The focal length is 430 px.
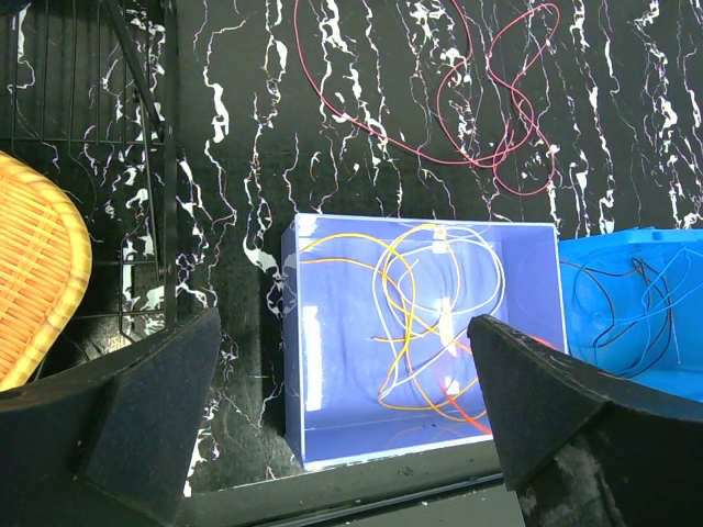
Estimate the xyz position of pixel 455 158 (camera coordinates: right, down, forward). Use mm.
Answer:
(102, -109, 428)

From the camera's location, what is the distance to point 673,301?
0.489m

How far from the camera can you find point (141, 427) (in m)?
0.090

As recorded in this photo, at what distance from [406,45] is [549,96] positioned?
0.587 feet

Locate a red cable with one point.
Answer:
(512,88)

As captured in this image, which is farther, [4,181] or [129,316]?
[129,316]

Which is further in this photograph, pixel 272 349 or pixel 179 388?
pixel 272 349

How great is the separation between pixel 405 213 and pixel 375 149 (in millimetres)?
66

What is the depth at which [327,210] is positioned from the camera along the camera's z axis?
14.84 inches

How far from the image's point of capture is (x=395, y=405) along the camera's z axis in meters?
0.368

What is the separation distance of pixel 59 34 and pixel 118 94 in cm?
6.0

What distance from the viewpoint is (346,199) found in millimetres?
384

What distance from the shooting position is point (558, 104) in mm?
484

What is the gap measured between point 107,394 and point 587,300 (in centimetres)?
47.7

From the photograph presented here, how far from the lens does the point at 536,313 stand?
38.1 cm

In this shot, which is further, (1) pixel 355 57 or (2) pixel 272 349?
(1) pixel 355 57

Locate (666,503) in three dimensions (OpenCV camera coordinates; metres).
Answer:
(0.046, 0.035, 0.063)

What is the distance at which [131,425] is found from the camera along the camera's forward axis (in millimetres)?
86
